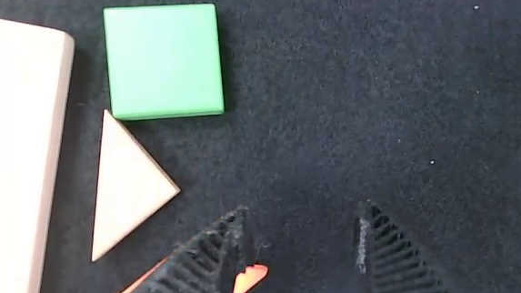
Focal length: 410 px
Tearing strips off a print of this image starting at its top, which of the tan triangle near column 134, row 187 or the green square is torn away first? The green square
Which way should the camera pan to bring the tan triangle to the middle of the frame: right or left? Left
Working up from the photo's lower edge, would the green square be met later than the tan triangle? Yes
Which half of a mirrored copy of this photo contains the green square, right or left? Right
